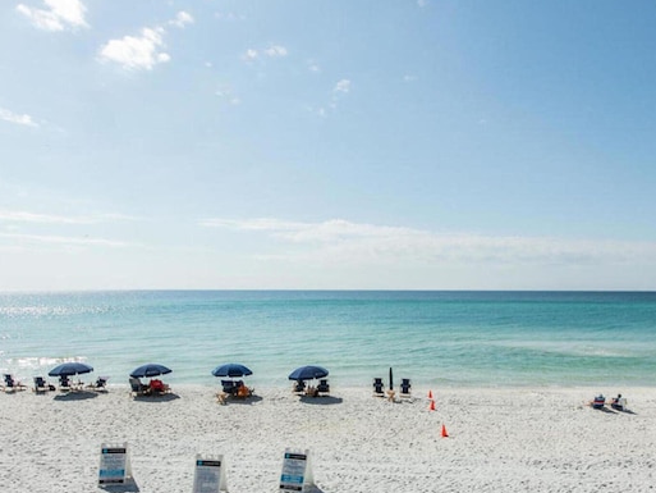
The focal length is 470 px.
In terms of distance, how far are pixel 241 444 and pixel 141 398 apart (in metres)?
8.55

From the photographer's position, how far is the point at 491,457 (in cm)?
1223

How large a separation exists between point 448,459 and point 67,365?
17.8m

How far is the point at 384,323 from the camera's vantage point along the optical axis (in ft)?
215

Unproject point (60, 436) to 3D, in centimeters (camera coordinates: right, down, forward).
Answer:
(-830, 596, 1503)

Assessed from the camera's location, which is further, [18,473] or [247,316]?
[247,316]

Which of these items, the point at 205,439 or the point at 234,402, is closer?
the point at 205,439

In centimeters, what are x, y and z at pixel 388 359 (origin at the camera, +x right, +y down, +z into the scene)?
(445, 831, 3368)

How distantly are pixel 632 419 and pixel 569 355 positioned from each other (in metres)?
19.2

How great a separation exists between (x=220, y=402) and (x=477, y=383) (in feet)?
45.9

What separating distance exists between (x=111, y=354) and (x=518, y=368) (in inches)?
1225

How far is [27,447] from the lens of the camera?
13738mm

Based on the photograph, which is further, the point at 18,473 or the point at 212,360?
the point at 212,360

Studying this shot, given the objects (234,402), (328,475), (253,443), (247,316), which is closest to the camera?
(328,475)

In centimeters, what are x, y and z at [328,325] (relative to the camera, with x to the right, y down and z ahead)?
(13, 1075, 6214)

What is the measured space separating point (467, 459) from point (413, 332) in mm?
41199

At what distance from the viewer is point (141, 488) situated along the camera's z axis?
1043cm

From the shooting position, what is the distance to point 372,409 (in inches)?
724

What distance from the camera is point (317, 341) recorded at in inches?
1761

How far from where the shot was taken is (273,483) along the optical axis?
1057 centimetres

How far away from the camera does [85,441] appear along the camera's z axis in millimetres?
14380

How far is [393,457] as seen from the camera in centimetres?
1236

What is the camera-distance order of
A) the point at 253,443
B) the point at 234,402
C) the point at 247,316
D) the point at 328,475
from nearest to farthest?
the point at 328,475, the point at 253,443, the point at 234,402, the point at 247,316
